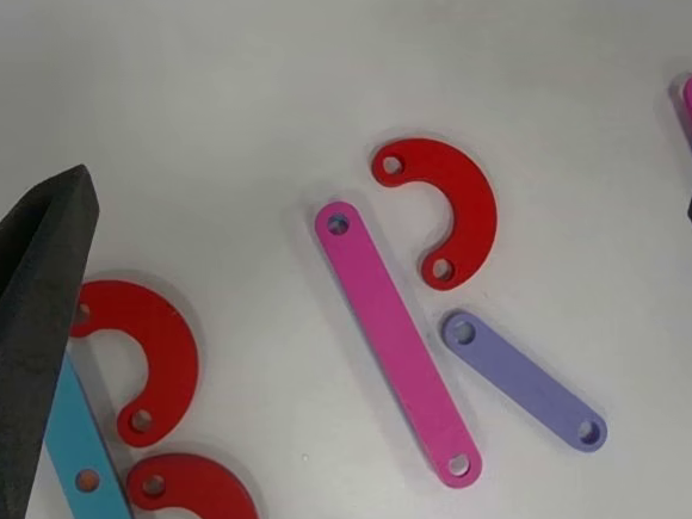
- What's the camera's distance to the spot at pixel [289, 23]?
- approximately 34.2 cm
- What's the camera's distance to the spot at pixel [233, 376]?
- approximately 32.9 cm
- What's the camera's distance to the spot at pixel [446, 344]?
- approximately 33.9 cm
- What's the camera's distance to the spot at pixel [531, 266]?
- approximately 34.9 cm
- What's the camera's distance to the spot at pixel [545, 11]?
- approximately 35.8 cm
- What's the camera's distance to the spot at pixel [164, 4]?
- approximately 33.6 cm
